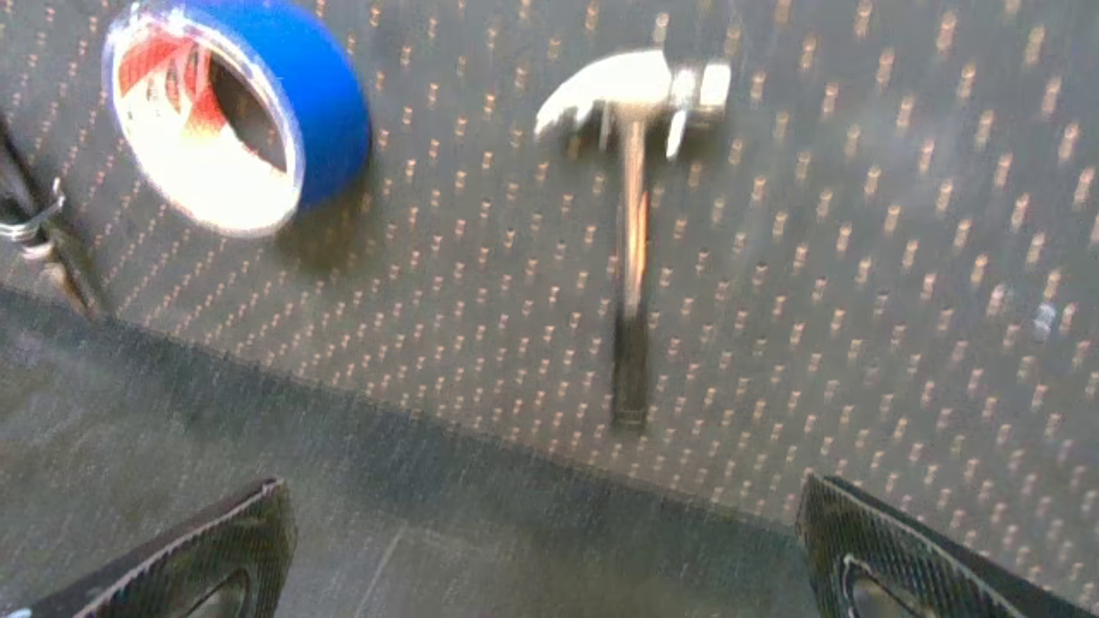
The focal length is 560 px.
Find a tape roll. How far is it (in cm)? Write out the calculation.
Pixel: (169, 129)
Edge pixels: (136, 154), (337, 45)
Apparent size = √((337 − 136)² + (154 − 45)²) = 229 px
Physical size ≈ 10.0 cm
Distance from the camera = focal length × physical size ÷ apparent size = 560 × 10.0 ÷ 229 = 24.5 cm
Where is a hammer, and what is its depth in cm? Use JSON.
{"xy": [639, 91], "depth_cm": 21.3}
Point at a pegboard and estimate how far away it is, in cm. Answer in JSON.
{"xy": [876, 229], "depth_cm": 22.1}
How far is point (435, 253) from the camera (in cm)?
29.6
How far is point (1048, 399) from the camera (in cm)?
24.3
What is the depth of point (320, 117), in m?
0.23
